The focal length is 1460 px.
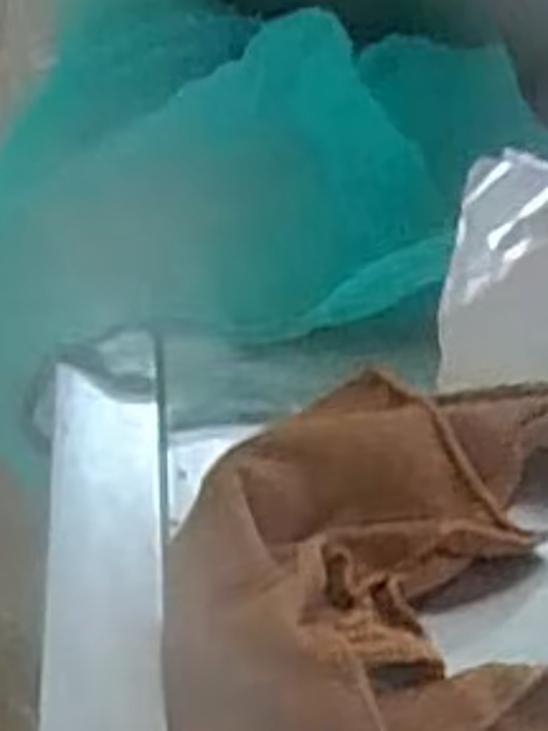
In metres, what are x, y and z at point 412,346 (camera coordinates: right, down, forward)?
(0.070, -0.010, 0.742)

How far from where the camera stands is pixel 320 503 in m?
0.663

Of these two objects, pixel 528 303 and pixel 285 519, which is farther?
pixel 528 303

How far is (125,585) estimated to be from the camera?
2.572 feet

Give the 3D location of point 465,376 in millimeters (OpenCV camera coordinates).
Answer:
(98, 6, 742)

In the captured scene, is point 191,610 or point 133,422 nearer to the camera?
point 191,610

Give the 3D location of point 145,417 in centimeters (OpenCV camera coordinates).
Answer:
(-6.3, 2.5, 74.2)

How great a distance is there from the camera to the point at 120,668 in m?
0.816

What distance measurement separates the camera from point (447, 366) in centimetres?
73.9

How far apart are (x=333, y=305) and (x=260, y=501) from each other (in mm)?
134

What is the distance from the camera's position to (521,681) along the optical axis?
611 mm

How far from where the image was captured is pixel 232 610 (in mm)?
620

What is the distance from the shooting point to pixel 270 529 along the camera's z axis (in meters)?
0.669

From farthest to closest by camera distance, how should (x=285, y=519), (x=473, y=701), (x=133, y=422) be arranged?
(x=133, y=422)
(x=285, y=519)
(x=473, y=701)

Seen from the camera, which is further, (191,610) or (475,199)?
(475,199)

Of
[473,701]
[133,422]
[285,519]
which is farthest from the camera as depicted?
[133,422]

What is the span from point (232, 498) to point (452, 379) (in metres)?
0.143

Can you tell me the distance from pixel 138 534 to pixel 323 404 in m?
0.131

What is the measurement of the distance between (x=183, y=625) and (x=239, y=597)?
0.025 meters

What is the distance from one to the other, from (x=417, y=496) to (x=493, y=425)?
0.247 feet

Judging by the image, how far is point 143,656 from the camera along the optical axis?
31.70 inches

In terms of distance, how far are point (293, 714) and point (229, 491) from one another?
117 millimetres

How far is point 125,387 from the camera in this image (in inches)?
29.97
